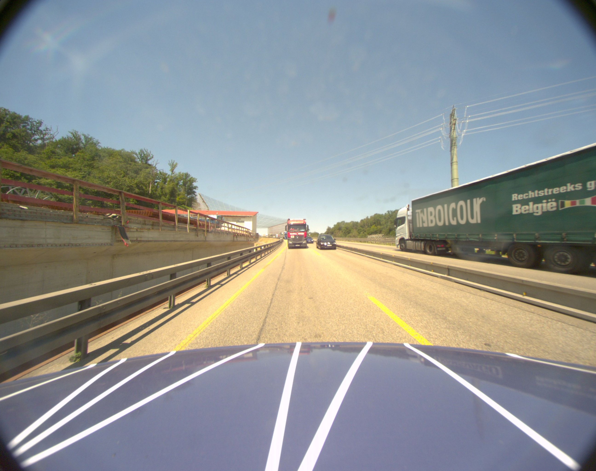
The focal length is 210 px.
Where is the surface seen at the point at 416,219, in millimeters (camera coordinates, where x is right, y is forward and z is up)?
(8782, 15686, 1352)

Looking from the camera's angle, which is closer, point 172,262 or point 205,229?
point 172,262

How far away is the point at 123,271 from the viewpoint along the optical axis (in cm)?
1116

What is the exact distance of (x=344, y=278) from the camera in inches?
323

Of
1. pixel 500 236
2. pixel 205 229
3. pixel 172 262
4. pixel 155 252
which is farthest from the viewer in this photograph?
pixel 205 229

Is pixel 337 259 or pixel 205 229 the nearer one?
pixel 337 259

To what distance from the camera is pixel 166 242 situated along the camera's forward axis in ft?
43.0

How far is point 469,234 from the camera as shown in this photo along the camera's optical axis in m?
10.8

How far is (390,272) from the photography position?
9.02 meters

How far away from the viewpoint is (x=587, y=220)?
6.40 m

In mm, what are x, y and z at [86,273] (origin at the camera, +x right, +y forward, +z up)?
(-9302, 9148, -1558)

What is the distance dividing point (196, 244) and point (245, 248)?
985 inches

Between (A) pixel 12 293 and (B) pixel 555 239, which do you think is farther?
(B) pixel 555 239

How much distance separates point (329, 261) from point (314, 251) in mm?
8190

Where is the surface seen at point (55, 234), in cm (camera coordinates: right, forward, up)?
(-811, 696, 11)

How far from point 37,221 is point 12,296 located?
2.57 meters

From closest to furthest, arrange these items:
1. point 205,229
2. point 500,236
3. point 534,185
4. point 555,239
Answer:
point 555,239
point 534,185
point 500,236
point 205,229

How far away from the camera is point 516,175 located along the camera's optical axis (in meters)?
8.49

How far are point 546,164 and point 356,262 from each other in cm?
856

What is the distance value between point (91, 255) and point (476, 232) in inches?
692

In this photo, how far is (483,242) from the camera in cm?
1002

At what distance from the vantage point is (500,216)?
917 cm

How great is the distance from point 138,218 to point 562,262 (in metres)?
17.6
